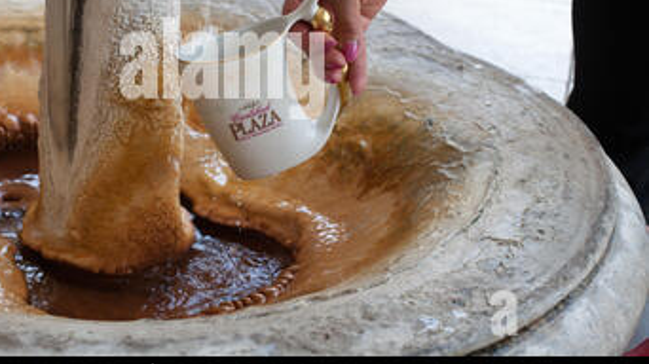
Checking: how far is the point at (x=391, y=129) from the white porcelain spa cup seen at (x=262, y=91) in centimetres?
Measured in 3D, the distance from the point at (x=391, y=129) to the white porcelain spa cup seen at (x=262, y=91) is 17.5 cm.

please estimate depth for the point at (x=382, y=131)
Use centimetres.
The estimated depth of the point at (x=382, y=131) from the camera is 119.9 cm.

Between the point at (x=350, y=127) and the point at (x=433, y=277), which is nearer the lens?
Measured from the camera, the closer of the point at (x=433, y=277) and the point at (x=350, y=127) is the point at (x=433, y=277).

